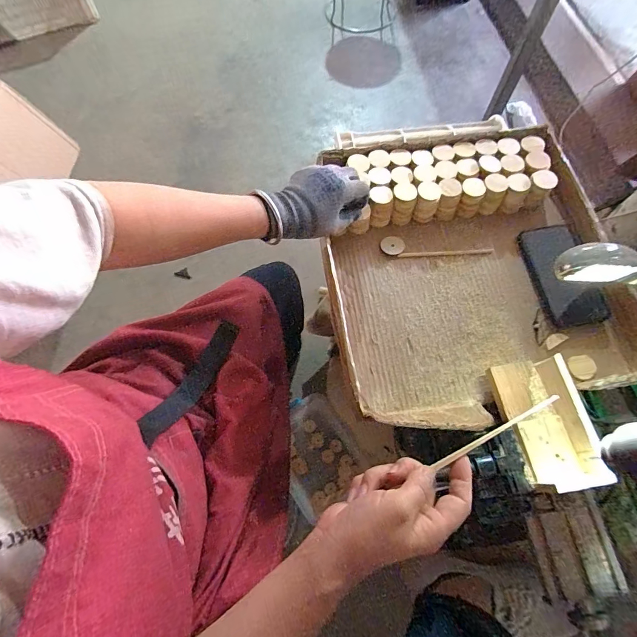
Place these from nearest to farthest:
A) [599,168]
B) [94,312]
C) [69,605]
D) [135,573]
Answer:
1. [69,605]
2. [135,573]
3. [94,312]
4. [599,168]

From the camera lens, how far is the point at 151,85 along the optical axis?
1695 mm

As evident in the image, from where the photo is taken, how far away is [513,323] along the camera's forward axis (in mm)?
521

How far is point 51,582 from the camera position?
18.4cm

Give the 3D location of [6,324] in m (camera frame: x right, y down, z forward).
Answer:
(-0.207, 0.004, 0.246)

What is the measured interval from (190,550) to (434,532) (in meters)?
0.23

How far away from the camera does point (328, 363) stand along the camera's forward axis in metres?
1.13

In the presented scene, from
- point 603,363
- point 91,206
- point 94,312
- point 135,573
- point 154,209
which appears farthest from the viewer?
point 94,312

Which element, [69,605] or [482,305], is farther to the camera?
[482,305]

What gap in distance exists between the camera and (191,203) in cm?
39.1

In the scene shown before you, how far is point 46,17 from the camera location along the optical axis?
1793mm

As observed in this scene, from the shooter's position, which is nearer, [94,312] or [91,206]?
[91,206]

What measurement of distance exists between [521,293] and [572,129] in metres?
1.47

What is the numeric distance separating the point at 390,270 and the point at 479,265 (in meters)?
0.14

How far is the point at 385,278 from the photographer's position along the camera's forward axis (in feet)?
1.81

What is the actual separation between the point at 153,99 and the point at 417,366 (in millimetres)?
1808

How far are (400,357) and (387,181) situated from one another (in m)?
0.27

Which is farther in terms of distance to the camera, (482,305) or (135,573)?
(482,305)

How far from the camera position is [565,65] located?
1.49 metres

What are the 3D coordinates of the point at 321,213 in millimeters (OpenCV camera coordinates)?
(4, -133, 465)

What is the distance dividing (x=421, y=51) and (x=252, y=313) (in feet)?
5.94

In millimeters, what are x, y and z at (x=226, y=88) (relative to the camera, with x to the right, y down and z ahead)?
(-426, -1068, 1703)

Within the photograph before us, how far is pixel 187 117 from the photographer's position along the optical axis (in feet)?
5.36
